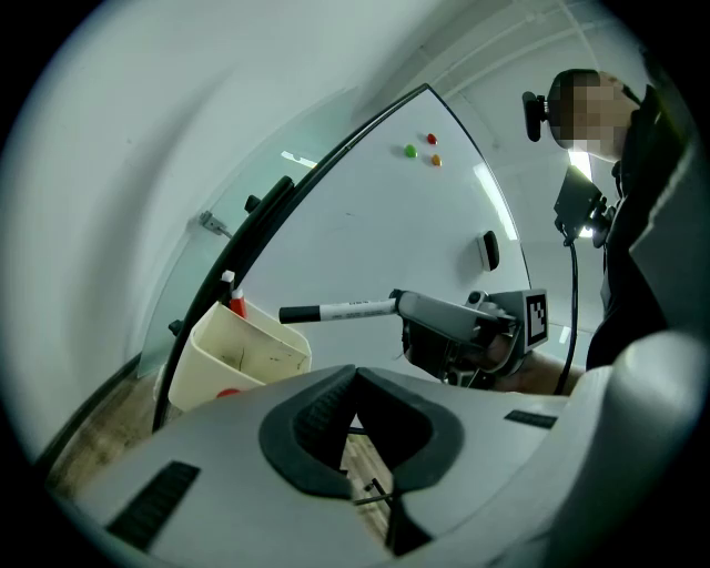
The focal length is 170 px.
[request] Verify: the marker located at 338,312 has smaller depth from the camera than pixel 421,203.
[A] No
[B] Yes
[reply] B
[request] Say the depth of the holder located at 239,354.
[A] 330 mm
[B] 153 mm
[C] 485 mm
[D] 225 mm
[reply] B
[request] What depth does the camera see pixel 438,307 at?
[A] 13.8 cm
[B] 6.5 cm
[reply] A
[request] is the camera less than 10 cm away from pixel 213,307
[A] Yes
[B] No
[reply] B
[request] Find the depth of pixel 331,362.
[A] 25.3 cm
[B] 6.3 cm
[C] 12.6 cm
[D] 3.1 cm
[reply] A
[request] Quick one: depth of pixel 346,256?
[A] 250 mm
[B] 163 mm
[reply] A
